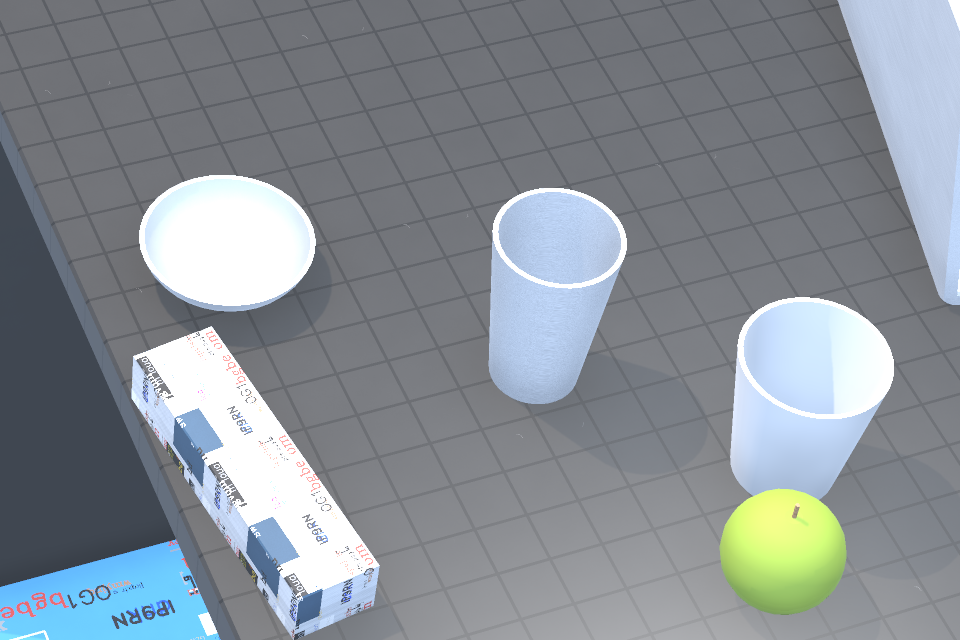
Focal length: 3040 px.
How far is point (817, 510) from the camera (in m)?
1.605
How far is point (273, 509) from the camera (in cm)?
159.2
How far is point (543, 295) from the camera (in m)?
1.624
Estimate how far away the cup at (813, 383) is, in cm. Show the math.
Real size ~ 10.6 cm
Opposite edges: (806, 493), (819, 299)
Size in the image = sqrt((819 - 806)**2 + (493 - 299)**2) = 194 px
Depth = focal length * real size / size in the image = 3040 * 10.6 / 194 = 166.1 cm
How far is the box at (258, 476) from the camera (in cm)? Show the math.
Real size ~ 5.9 cm
Opposite edges: (207, 511), (298, 450)
Size in the image = sqrt((298 - 207)**2 + (511 - 450)**2) = 110 px
Depth = focal length * real size / size in the image = 3040 * 5.9 / 110 = 163.1 cm
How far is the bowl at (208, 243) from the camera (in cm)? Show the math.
Real size ~ 9.9 cm
Opposite edges: (140, 243), (314, 243)
Size in the image = 314 - 140 = 174 px
Depth = focal length * real size / size in the image = 3040 * 9.9 / 174 = 173.0 cm
